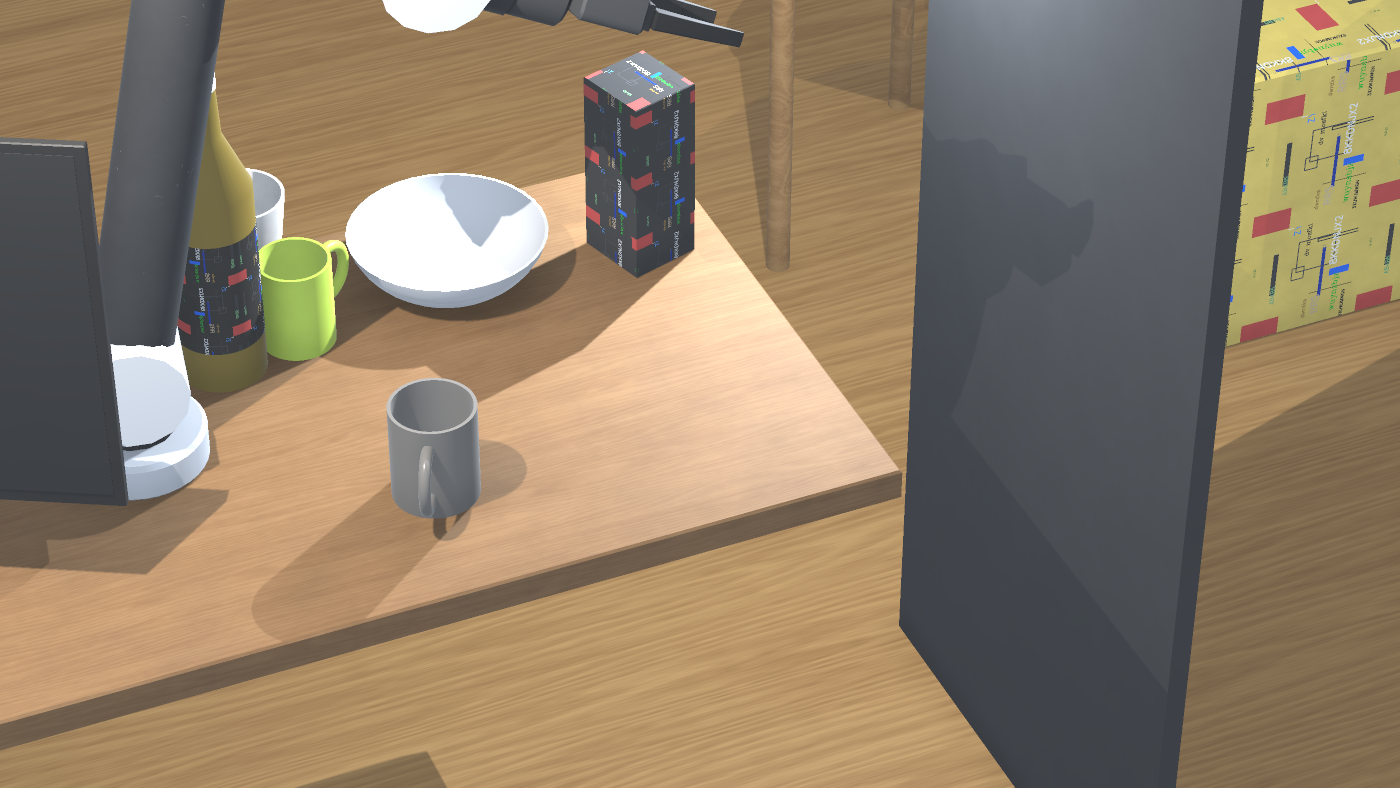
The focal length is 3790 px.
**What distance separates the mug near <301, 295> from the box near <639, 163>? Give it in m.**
0.31

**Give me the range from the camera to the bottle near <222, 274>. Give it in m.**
3.14

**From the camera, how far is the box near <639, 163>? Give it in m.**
3.27

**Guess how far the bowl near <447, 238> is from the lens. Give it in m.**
3.38

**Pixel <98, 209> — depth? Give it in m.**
4.61

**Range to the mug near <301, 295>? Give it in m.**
3.20

